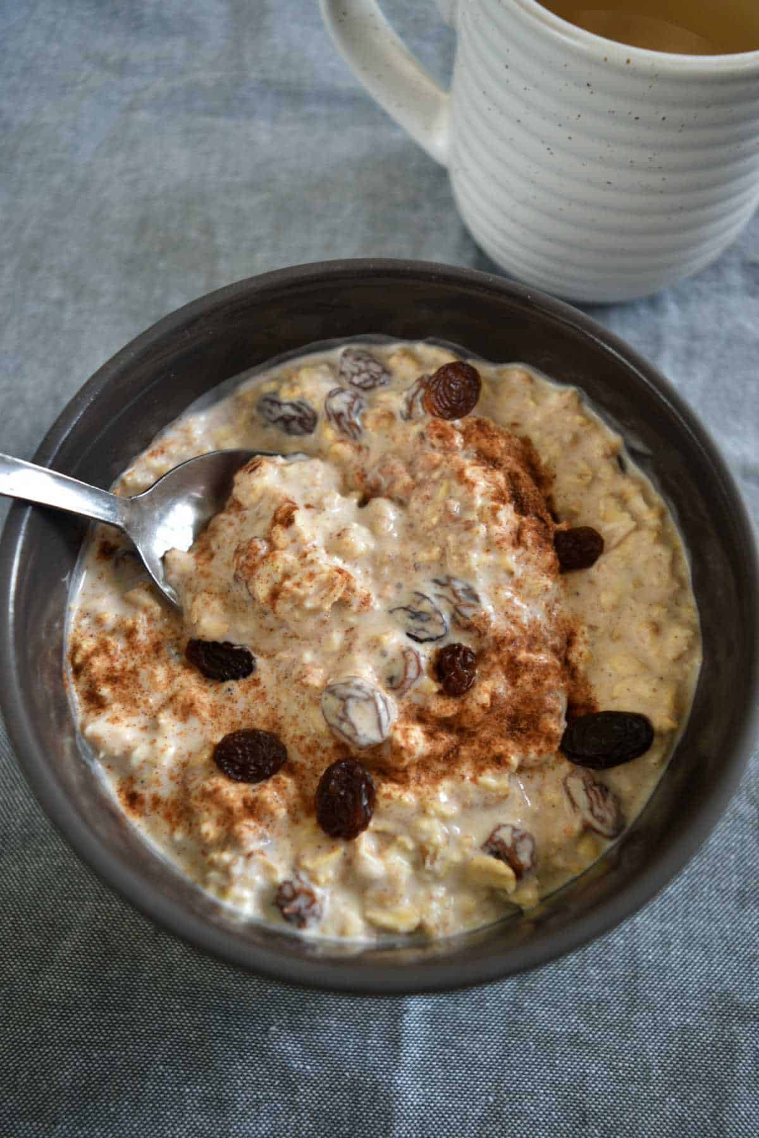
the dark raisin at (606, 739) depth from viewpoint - 29 centimetres
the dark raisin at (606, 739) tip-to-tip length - 2 centimetres
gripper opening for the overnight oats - 12 centimetres
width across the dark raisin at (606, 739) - 1 centimetre
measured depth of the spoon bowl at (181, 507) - 31 centimetres
